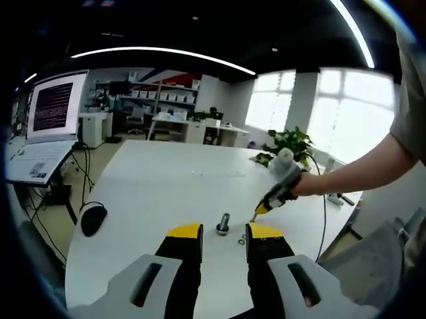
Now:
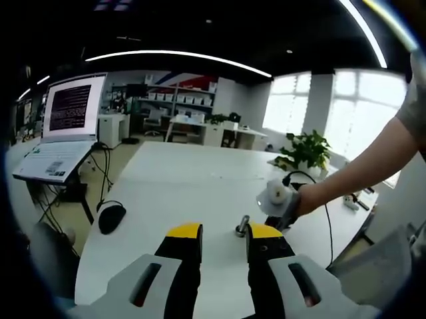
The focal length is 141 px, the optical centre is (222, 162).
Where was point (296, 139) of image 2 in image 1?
[278, 136]
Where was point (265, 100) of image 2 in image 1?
[248, 98]
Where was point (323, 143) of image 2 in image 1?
[306, 140]
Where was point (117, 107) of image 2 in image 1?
[100, 105]
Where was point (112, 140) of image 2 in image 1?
[95, 139]
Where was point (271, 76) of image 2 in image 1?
[255, 74]
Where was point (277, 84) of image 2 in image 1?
[261, 82]
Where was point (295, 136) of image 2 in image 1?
[277, 133]
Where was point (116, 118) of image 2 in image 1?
[99, 117]
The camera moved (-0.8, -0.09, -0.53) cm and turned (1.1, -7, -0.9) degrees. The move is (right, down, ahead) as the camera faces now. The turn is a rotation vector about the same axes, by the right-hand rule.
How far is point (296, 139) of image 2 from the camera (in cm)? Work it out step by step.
Same point in image 1: (278, 136)
Lens distortion: too large to triangulate
Depth ≈ 103.3 cm
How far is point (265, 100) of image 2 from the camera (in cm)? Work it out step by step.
Same point in image 1: (248, 98)
Lens distortion: too large to triangulate
Depth ≈ 436.9 cm
